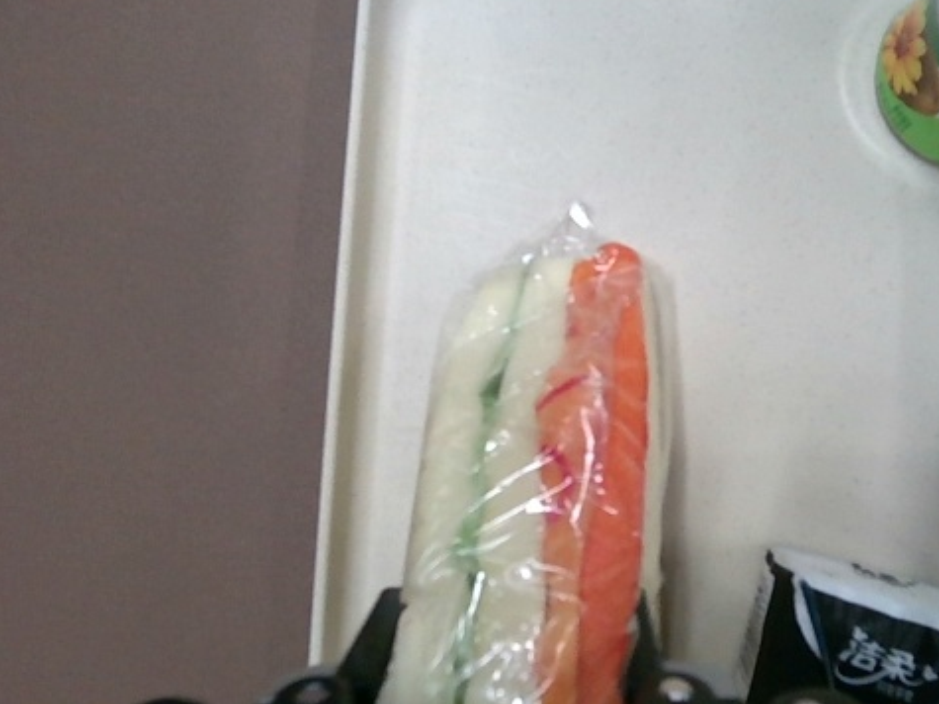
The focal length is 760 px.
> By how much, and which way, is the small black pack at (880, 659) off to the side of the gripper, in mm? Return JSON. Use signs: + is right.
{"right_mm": 78}
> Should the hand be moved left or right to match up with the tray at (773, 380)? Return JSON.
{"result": "right"}
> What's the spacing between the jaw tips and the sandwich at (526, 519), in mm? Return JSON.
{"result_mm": 27}
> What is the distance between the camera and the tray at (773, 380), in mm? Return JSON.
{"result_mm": 197}
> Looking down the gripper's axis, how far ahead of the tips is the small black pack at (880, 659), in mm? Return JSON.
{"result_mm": 8}
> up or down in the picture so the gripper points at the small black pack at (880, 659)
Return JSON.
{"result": "down"}
